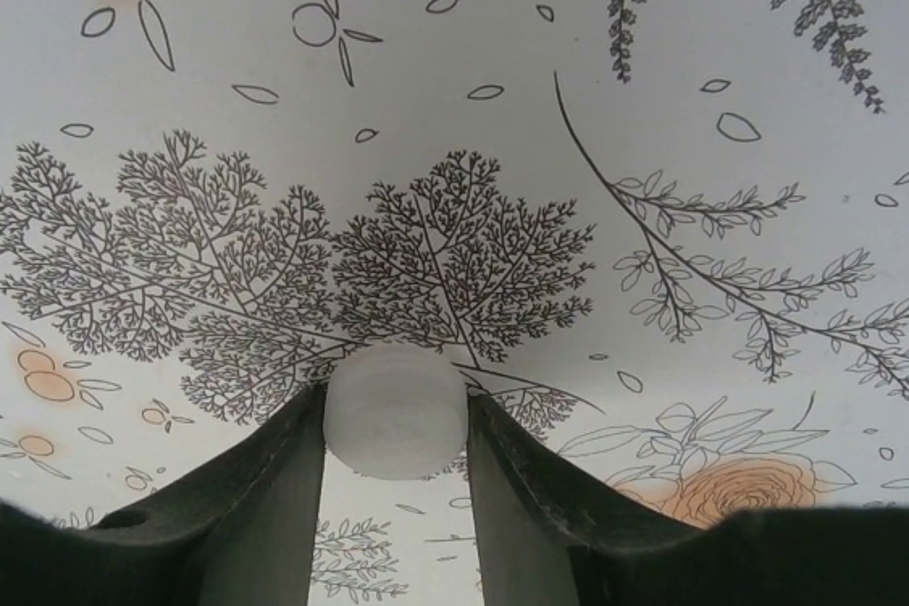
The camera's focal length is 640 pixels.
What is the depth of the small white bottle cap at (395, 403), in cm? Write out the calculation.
Actual size ≈ 3.1 cm
Endpoints: (395, 343), (395, 479)
Size in the image = 479 - 343 = 136 px
Distance from the camera = focal length × actual size / size in the image = 640 × 3.1 / 136 = 14.6 cm
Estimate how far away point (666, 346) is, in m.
0.14
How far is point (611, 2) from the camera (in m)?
0.10
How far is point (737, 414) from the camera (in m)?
0.15
